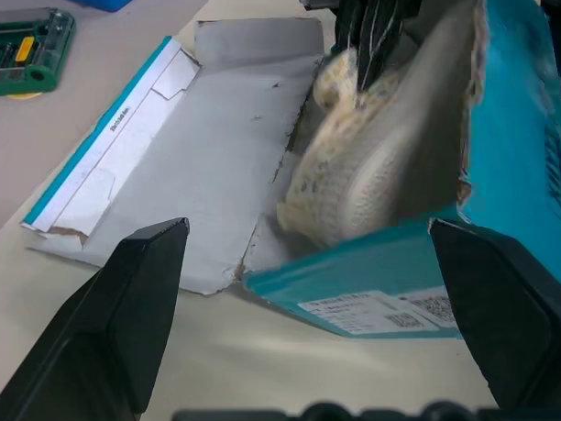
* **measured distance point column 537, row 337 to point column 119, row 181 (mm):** 264
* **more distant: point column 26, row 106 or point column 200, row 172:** point column 26, row 106
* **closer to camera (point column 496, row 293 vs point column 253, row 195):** point column 496, row 293
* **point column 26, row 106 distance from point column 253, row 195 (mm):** 234
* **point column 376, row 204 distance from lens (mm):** 147
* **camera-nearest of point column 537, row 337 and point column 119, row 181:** point column 537, row 337
